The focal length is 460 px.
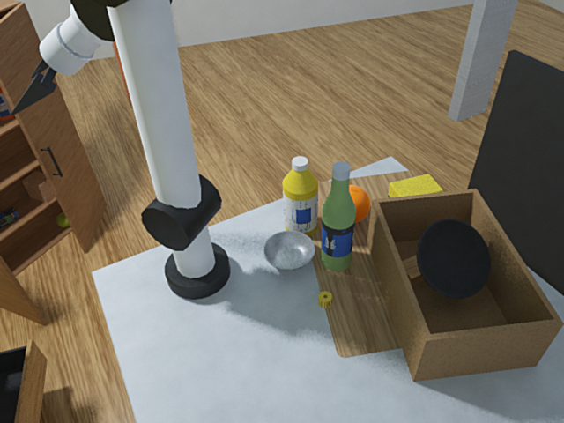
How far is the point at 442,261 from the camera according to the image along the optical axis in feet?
2.701

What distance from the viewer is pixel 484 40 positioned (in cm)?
241.4

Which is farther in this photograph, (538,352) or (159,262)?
(159,262)

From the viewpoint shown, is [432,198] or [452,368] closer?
[452,368]

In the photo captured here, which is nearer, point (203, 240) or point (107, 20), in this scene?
point (107, 20)

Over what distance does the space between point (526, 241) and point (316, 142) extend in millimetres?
1493

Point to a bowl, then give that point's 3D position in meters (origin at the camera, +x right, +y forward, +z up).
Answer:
(288, 250), at (0.013, 0.934, -0.079)

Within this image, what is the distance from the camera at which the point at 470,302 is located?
0.825 m

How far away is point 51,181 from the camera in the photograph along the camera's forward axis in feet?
5.897

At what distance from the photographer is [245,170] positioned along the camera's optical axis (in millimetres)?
2478

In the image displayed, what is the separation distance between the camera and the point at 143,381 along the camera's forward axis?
0.748 meters

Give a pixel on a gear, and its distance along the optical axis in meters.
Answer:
[325,300], 0.824 meters

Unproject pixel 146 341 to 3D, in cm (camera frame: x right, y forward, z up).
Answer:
(-23.5, 80.1, -22.6)

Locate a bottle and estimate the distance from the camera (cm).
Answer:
[338, 221], 80.3 cm

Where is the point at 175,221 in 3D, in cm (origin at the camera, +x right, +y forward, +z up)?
(-16.6, 72.3, -1.6)

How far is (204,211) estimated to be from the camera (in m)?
0.766

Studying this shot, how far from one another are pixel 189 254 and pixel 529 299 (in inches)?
21.94

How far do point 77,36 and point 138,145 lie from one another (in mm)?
2105

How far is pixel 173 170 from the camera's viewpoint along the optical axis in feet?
2.236

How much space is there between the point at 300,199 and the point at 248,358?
0.307 m
